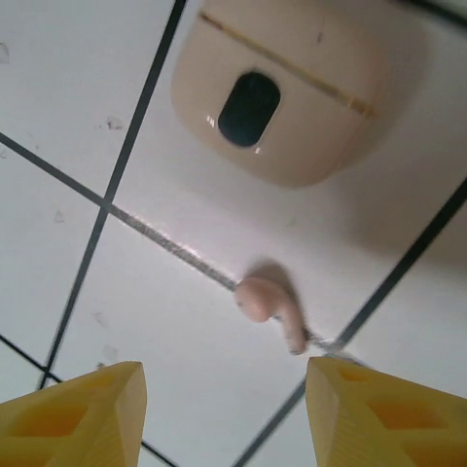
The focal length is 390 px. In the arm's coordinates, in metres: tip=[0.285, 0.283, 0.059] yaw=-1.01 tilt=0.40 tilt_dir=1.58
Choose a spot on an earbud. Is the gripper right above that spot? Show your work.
Earbud: pixel (262, 299)
Spot straight below the gripper: (264, 307)
Offset right in the picture ≈ -0.001 m
Offset up in the picture ≈ 0.003 m
Picture right, in the arm's axes = (cos(yaw), sin(yaw)) = (cos(-1.01), sin(-1.01)) = (0.532, -0.847)
Picture up, in the arm's axes = (-sin(yaw), cos(yaw)) = (0.847, 0.532)
Move = offset right × picture right + offset up × picture up = -0.001 × (0.532, -0.847) + 0.003 × (0.847, 0.532) = (0.002, 0.002) m
New position = tip + move = (0.285, 0.283) + (0.002, 0.002) = (0.287, 0.285) m
Length of the move = √(0.002² + 0.002²) = 0.003 m
Lined up (within 0.02 m)? 0.003 < 0.02, so yes
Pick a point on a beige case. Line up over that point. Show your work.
Beige case: pixel (325, 68)
Spot straight below the gripper: (264, 307)
Offset right in the picture ≈ 0.019 m
Offset up in the picture ≈ 0.072 m
Picture right, in the arm's axes = (cos(yaw), sin(yaw)) = (cos(-1.01), sin(-1.01)) = (0.532, -0.847)
Picture up, in the arm's axes = (-sin(yaw), cos(yaw)) = (0.847, 0.532)
Move = offset right × picture right + offset up × picture up = 0.019 × (0.532, -0.847) + 0.072 × (0.847, 0.532) = (0.071, 0.022) m
New position = tip + move = (0.285, 0.283) + (0.071, 0.022) = (0.356, 0.305) m
Length of the move = √(0.071² + 0.022²) = 0.074 m
Lined up before the move (within 0.02 m)? 0.074 ≥ 0.02, so no
